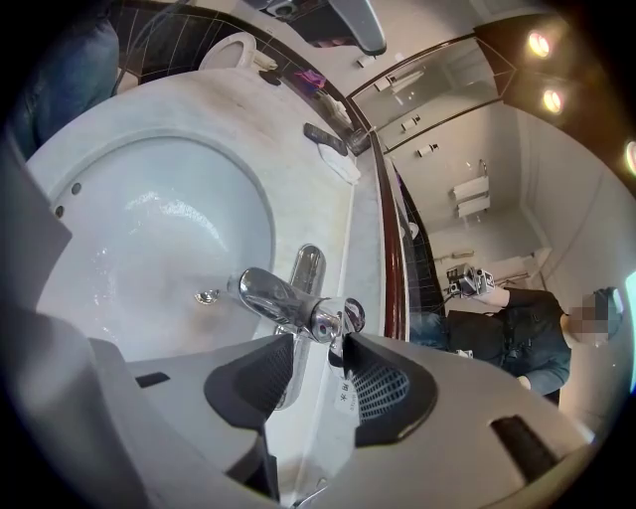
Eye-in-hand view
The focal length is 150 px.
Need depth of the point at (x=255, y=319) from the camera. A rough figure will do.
~19 cm

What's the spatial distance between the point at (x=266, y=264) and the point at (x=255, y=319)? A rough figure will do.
~9 cm

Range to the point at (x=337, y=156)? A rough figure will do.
~45 cm

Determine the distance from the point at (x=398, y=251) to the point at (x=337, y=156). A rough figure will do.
~38 cm

